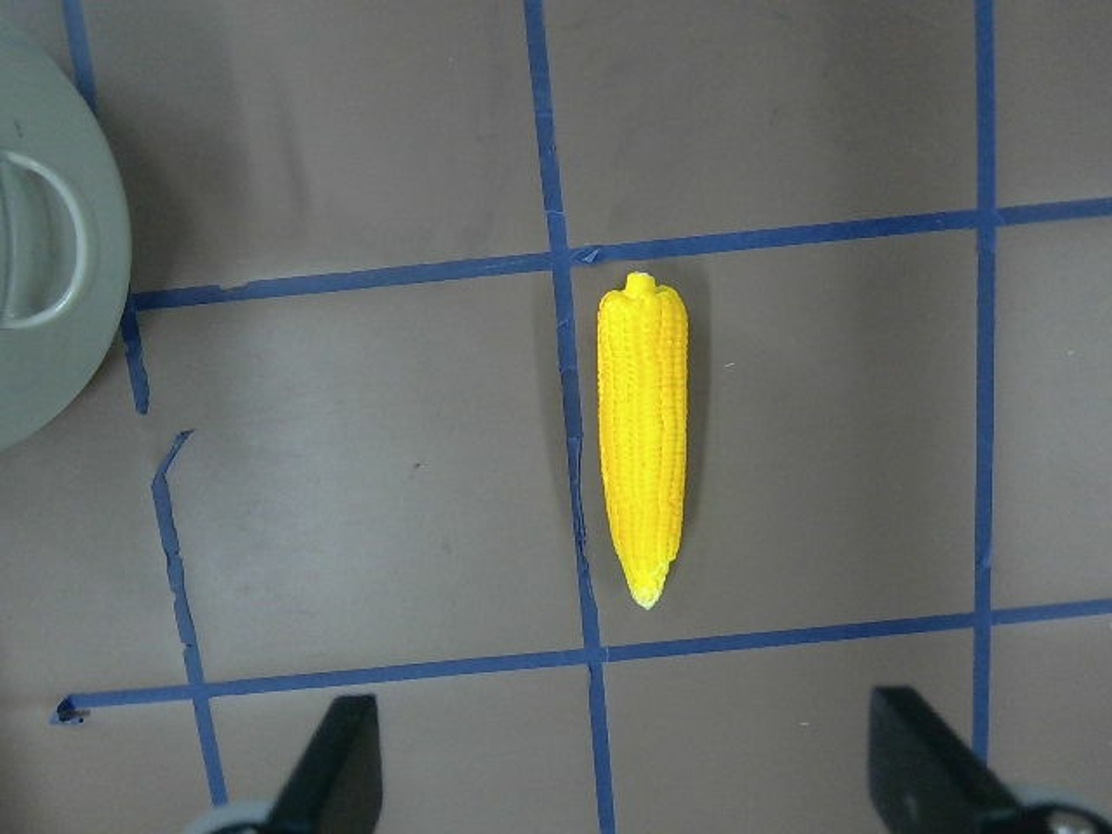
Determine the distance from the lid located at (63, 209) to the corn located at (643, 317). 26.7 cm.
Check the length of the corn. 18.8 cm.
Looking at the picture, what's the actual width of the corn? 4.5 cm.
